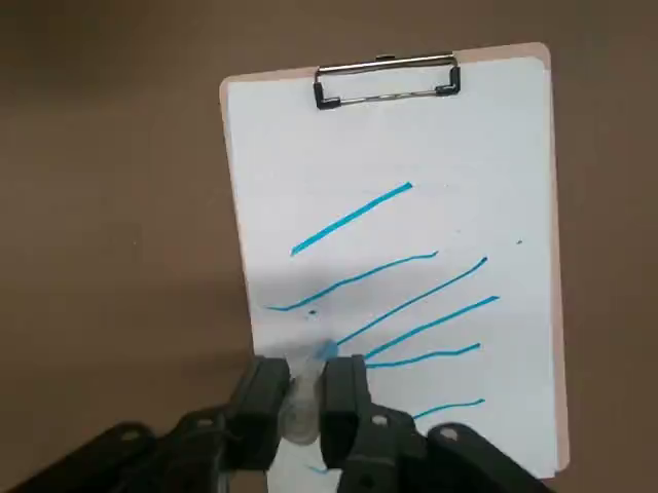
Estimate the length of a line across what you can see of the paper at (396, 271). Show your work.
True span ≈ 21.6 cm
Opposite edges: (245, 277), (552, 266)
Span in the image = √((552 − 245)² + (277 − 266)²) = 307 px
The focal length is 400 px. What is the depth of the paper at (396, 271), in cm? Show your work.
Distance from the camera = focal length × true span ÷ span in the image = 400 × 21.6 ÷ 307 = 28.1 cm
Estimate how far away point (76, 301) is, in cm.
27.6
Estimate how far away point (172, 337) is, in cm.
28.0
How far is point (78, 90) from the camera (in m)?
0.26
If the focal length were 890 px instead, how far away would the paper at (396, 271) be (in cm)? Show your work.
Distance from the camera = focal length × true span ÷ span in the image = 890 × 21.6 ÷ 307 = 62.6 cm
